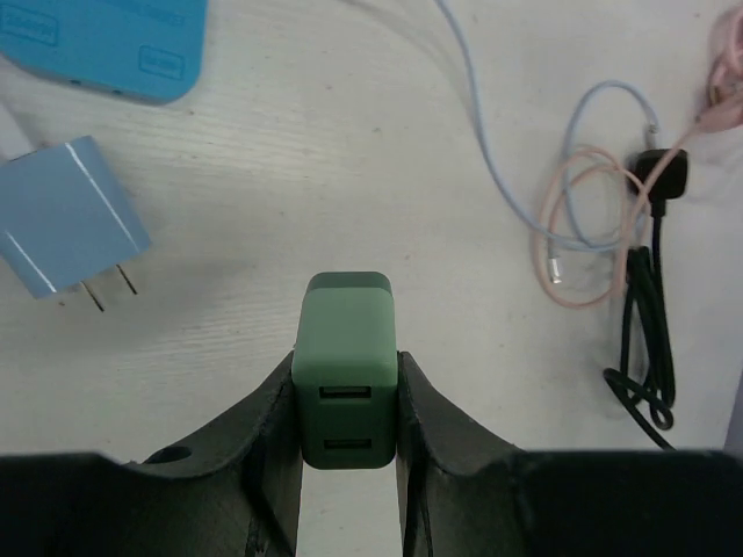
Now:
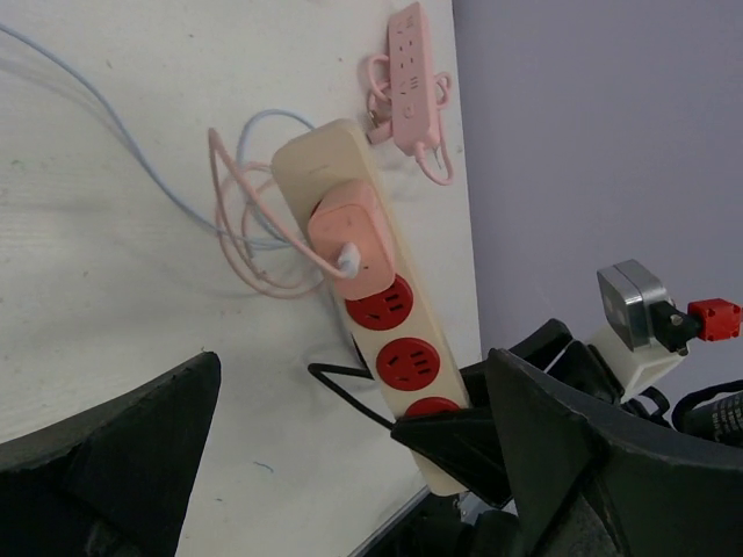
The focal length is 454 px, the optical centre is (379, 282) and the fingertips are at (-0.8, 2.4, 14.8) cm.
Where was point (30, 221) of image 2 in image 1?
[375, 195]
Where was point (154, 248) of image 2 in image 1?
[469, 237]
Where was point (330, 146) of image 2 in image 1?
out of view
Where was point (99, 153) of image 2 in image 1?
[445, 125]
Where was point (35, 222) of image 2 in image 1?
[378, 196]
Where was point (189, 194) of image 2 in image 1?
[513, 177]
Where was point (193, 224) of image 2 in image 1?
[508, 213]
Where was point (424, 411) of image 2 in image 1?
out of view
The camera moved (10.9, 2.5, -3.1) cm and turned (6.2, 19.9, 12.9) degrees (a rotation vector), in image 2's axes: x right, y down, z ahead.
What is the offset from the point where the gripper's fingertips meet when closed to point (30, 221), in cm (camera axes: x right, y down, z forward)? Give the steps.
In image 1: (375, 195)
Lens distortion: small
With the camera's turn undone = (375, 195) rotated by (-6.2, -19.9, -12.9) degrees = (197, 263)
Disparity in x = 197 − 30 = 167 px
Pixels from centre = 197 − 379 = -182 px
Depth = (focal length × move right − pixels from centre × move ahead) ÷ disparity = (454 × 10.9 − (-182) × (-3.1)) ÷ 167 = (4948.6 − 564.2) ÷ 167 = 4384.4 ÷ 167 = 26.3 cm
Right of the camera ≈ -20.5 cm
Down from the camera ≈ -3.6 cm
From the fingertips = (right, down, depth) − fingertips = (-20.5, -3.6, 26.3) − (-0.8, 2.4, 14.8) = (-19.7, -6.0, 11.5) cm
Would closing now pinch that exact spot? no
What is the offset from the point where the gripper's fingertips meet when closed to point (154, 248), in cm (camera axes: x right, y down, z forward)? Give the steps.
In image 1: (469, 237)
Lens distortion: small
With the camera's turn undone = (469, 237) rotated by (-6.2, -19.9, -12.9) degrees = (304, 285)
Disparity in x = 304 − 154 = 150 px
Pixels from centre = 304 − 379 = -75 px
Depth = (focal length × move right − pixels from centre × move ahead) ÷ disparity = (454 × 10.9 − (-75) × (-3.1)) ÷ 150 = (4948.6 − 232.5) ÷ 150 = 4716.1 ÷ 150 = 31.4 cm
Right of the camera = (x − centre x) × depth ÷ focal length = (154 − 379) × 31.4 ÷ 454 = -15.6 cm
Down from the camera = (y − centre y) × depth ÷ focal length = (248 − 282) × 31.4 ÷ 454 = -2.4 cm
From the fingertips = (right, down, depth) − fingertips = (-15.6, -2.4, 31.4) − (-0.8, 2.4, 14.8) = (-14.8, -4.8, 16.6) cm
Would closing now pinch that exact spot? no
